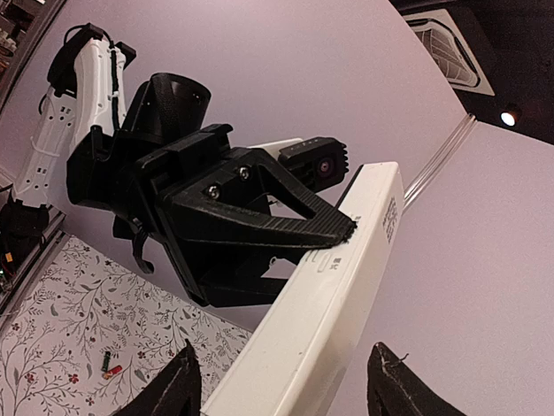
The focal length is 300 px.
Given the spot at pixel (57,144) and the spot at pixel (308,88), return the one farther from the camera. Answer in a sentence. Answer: Between the spot at pixel (57,144) and the spot at pixel (308,88), the object deeper in the scene is the spot at pixel (308,88).
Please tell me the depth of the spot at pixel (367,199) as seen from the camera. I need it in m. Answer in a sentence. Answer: By my estimate, the spot at pixel (367,199) is 0.135 metres from the camera.
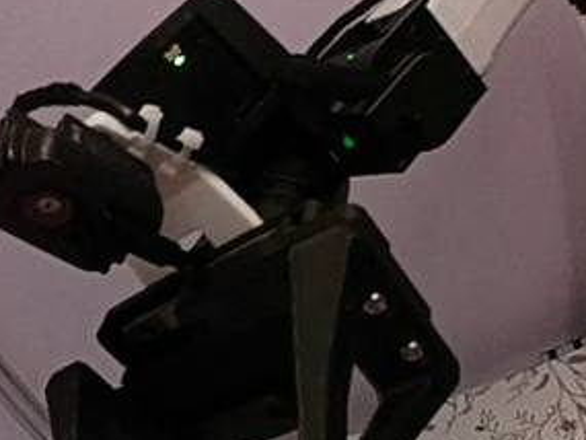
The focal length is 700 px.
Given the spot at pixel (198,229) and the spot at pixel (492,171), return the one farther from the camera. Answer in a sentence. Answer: Between the spot at pixel (198,229) and the spot at pixel (492,171), the object deeper in the scene is the spot at pixel (492,171).
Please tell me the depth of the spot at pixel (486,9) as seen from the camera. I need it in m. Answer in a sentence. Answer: By my estimate, the spot at pixel (486,9) is 0.342 metres from the camera.
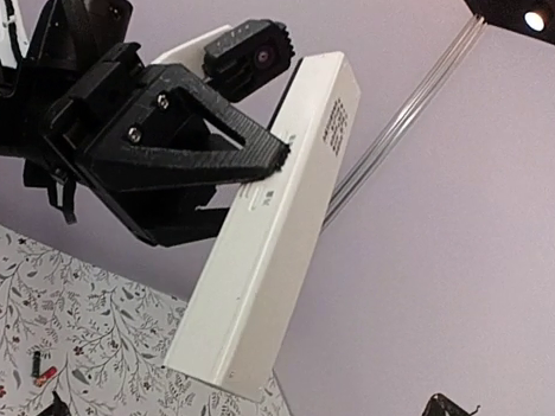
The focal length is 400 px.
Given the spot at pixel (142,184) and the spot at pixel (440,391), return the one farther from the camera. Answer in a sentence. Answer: Between the spot at pixel (142,184) and the spot at pixel (440,391), the object deeper in the scene is the spot at pixel (440,391).
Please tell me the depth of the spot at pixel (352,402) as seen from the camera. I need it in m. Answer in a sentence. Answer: By my estimate, the spot at pixel (352,402) is 0.693 metres from the camera.
